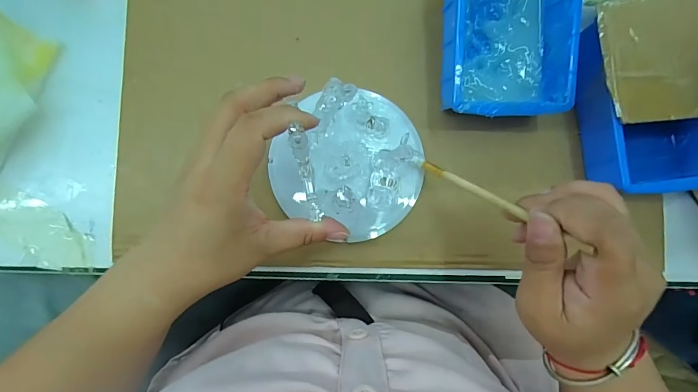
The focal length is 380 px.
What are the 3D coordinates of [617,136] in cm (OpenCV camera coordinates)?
(20.4, -4.5, 28.8)

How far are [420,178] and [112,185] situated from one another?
0.869 ft

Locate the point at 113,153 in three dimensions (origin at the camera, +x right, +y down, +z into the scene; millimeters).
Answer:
(-202, -37, 326)

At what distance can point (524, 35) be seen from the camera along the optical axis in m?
0.32

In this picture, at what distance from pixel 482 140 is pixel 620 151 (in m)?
0.10

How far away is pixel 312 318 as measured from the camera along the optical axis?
304 millimetres

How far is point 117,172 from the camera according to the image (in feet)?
1.07

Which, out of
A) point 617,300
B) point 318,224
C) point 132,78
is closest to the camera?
point 617,300

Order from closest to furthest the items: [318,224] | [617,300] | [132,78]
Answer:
[617,300]
[318,224]
[132,78]

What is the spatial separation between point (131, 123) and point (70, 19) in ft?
0.34

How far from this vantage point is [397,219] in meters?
0.33

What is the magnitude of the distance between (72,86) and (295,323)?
0.918 feet

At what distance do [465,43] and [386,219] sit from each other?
0.16m

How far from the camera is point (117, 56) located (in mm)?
331

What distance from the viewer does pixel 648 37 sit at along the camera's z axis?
290 mm

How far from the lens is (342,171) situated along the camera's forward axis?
1.011 ft

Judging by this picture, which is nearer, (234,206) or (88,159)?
(234,206)

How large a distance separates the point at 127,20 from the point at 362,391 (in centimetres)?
35.3

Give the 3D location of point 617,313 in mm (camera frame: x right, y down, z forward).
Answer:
(131, 58, 186)

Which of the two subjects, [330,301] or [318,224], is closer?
[318,224]

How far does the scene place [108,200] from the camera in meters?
0.32

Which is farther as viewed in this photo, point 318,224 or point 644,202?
point 644,202

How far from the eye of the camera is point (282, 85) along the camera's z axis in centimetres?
22.6
